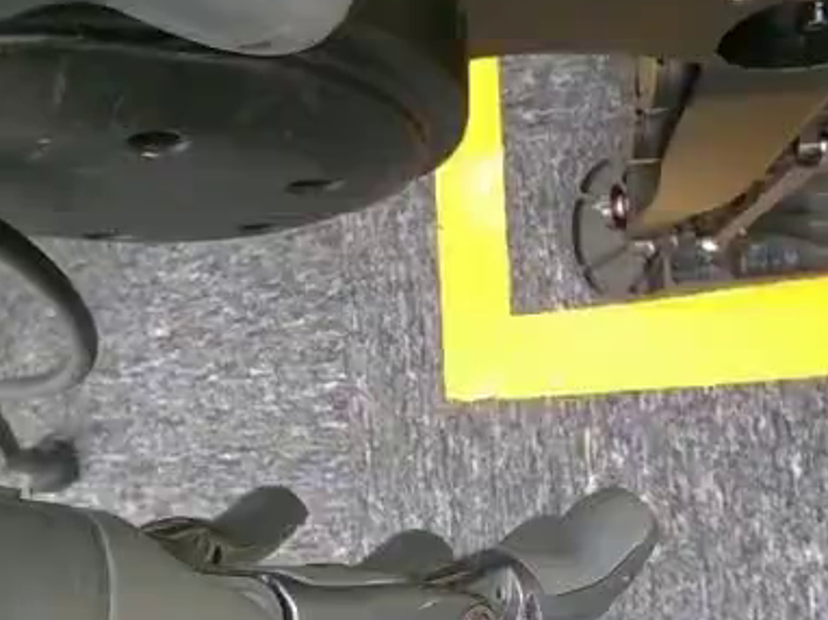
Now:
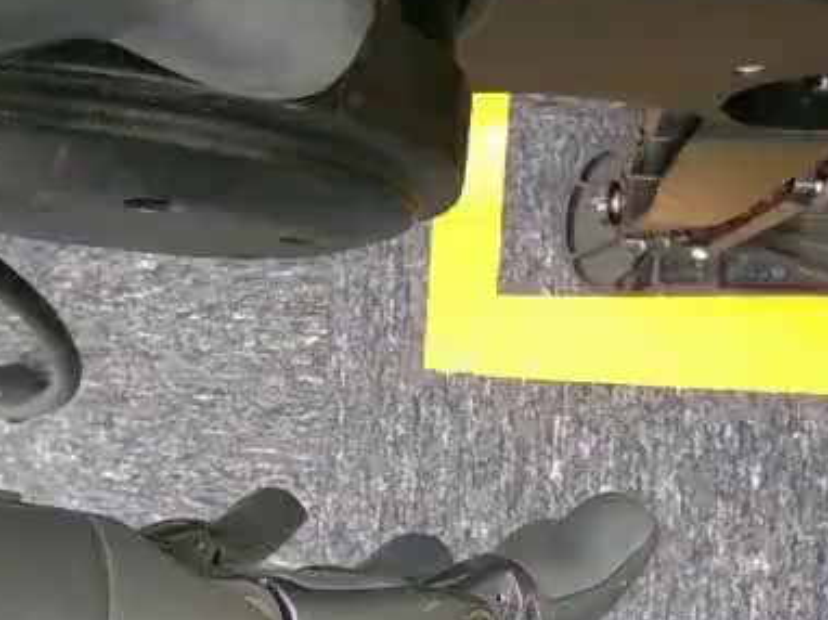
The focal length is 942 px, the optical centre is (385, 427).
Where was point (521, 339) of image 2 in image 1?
[540, 355]
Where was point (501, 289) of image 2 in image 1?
[515, 309]
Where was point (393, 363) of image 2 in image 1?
[415, 397]
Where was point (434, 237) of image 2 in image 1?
[442, 268]
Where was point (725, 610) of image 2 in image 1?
[783, 606]
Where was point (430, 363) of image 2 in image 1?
[452, 392]
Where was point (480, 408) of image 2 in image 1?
[507, 432]
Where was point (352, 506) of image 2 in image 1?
hidden
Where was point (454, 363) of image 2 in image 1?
[475, 389]
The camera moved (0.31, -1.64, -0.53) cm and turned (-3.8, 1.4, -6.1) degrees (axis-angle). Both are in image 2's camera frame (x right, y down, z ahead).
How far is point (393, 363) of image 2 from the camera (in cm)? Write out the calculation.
Same point in image 1: (415, 397)
Lens distortion: small
Corrected for the turn = (415, 397) rotated by (3.8, -1.4, 6.1) degrees = (398, 337)
Shift in y = 337 − 363 = -26 px
Pixels from centre = 337 − 427 = -90 px
Depth = (focal length × move down − pixels from centre × move ahead) / shift = (942 × (-1.64) − (-90) × (-0.53)) / (-26) = (-1544.88 − 47.7) / (-26) = -1592.58 / (-26) = 61.3 cm
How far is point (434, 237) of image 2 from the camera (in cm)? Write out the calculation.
Same point in image 1: (442, 268)
Lens distortion: small
Corrected for the turn = (442, 268) rotated by (3.8, -1.4, 6.1) degrees = (440, 209)
Shift in y = 209 − 237 = -28 px
Pixels from centre = 209 − 427 = -218 px
Depth = (focal length × move down − pixels from centre × move ahead) / shift = (942 × (-1.64) − (-218) × (-0.53)) / (-28) = (-1544.88 − 115.54) / (-28) = -1660.42 / (-28) = 59.3 cm
